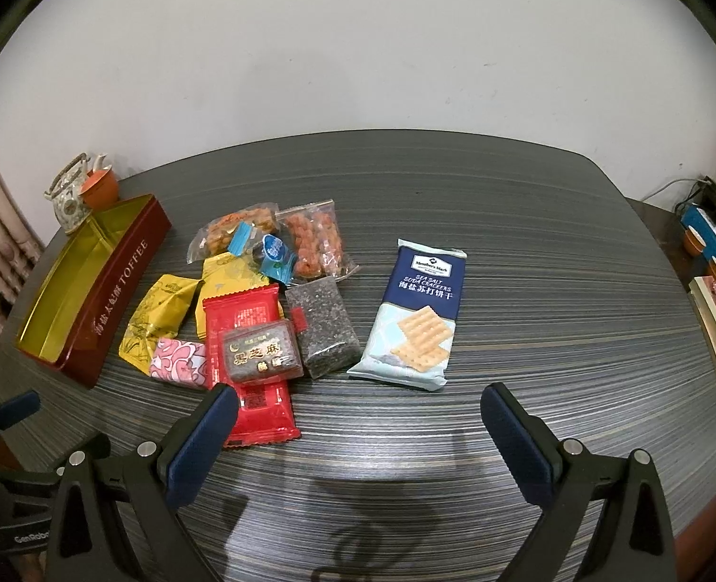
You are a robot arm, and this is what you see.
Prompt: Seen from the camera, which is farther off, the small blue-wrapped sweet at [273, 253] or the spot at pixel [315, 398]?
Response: small blue-wrapped sweet at [273, 253]

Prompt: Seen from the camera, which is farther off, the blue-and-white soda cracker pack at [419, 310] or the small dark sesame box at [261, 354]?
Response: blue-and-white soda cracker pack

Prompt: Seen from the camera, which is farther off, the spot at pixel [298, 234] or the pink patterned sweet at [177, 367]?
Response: spot at pixel [298, 234]

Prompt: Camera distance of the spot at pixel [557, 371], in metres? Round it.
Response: 0.17

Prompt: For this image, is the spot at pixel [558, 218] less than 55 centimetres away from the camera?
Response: Yes

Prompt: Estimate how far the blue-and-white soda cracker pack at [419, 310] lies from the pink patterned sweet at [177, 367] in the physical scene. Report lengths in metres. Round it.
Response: 0.17

